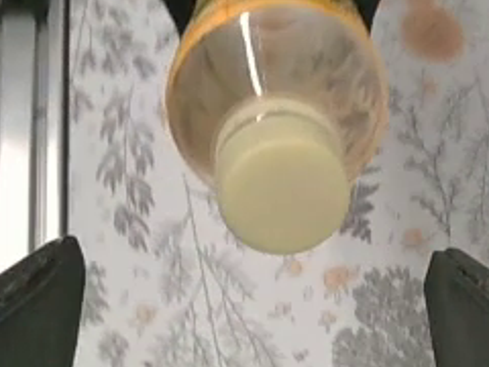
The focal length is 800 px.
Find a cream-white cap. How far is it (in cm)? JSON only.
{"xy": [280, 168], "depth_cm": 17.3}
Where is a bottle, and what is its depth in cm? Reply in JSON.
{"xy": [280, 96], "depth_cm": 19.1}
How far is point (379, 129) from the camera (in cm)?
22.5
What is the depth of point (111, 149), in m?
0.514
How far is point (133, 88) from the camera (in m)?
0.532
